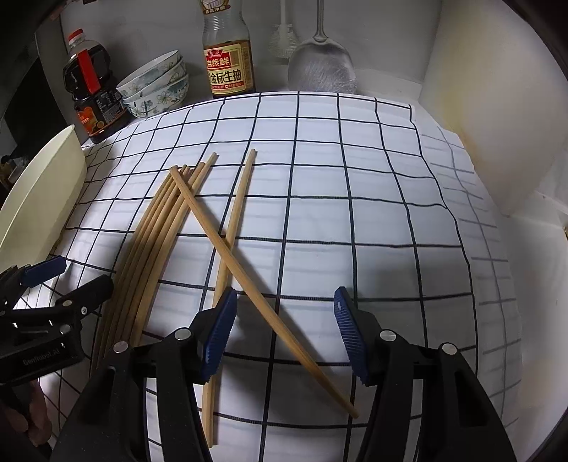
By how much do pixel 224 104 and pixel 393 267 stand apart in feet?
0.850

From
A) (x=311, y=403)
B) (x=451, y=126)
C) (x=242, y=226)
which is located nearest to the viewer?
(x=311, y=403)

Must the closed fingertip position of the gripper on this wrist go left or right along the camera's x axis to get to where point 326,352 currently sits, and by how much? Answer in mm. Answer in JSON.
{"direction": "right", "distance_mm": 22}

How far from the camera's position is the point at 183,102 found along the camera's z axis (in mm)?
277

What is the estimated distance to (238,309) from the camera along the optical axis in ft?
0.413

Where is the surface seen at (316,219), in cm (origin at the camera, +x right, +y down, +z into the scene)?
(2.2, -1.6, 15.5)

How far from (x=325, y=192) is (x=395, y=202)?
0.193 ft

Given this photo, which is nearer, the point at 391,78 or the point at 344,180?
the point at 344,180

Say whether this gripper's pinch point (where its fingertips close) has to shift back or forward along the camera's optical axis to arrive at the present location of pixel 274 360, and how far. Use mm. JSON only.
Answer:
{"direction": "back", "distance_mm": 19}

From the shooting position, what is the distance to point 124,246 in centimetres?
15.2

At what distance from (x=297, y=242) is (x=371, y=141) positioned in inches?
5.76

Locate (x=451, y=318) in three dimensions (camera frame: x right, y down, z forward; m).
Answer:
(0.112, 0.051, 0.109)

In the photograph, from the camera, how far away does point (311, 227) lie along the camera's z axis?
0.500 ft

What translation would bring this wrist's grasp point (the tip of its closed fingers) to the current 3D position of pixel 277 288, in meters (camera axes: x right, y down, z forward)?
(-0.006, -0.008, 0.003)

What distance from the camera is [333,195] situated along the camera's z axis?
0.543 ft

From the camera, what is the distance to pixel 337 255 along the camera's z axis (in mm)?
141

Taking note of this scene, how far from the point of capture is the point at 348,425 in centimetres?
8.6

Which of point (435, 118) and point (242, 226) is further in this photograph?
point (435, 118)

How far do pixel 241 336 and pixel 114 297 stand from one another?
0.348 feet

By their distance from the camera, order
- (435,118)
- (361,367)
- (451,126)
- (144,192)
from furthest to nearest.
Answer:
(435,118), (451,126), (144,192), (361,367)

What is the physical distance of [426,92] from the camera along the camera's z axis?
0.253 metres

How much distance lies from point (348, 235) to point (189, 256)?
11.3 centimetres

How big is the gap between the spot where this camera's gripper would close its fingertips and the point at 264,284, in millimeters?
18

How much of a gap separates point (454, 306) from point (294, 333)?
0.366 ft

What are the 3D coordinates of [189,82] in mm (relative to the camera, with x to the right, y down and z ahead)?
(-174, -291, 289)

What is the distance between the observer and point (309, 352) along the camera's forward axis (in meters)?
0.112

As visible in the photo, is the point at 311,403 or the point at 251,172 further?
the point at 251,172
